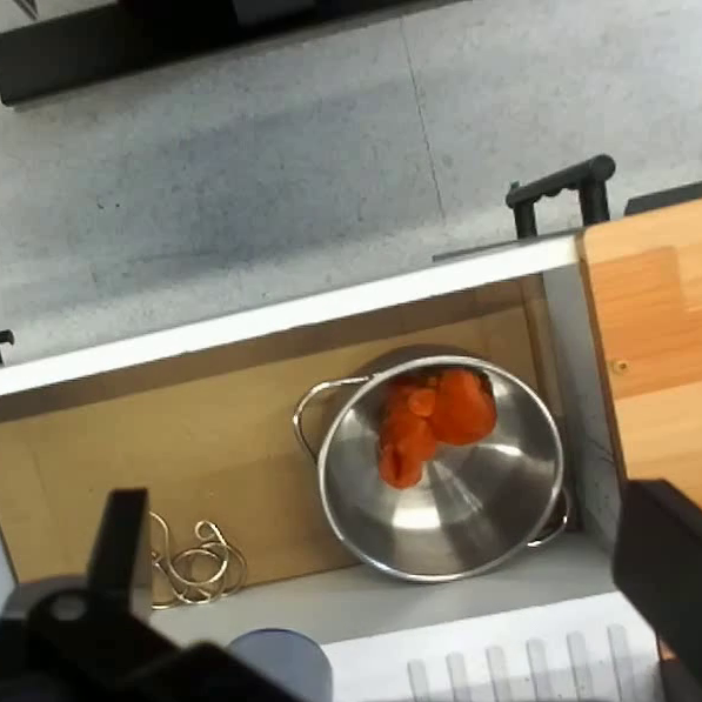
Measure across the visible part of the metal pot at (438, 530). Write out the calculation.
Real size ~ 12.4 cm
Edge pixels: (321, 504), (553, 421)
Size in the image = sqrt((553 - 321)**2 + (504 - 421)**2) = 246 px
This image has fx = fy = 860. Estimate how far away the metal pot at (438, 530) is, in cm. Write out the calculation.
Depth = focal length * real size / size in the image = 860 * 12.4 / 246 = 43.3 cm
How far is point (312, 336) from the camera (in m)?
0.469
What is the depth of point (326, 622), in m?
0.435
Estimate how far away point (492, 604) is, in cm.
40.9
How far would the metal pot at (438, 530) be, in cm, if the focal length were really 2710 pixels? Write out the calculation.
Depth = focal length * real size / size in the image = 2710 * 12.4 / 246 = 136.6 cm
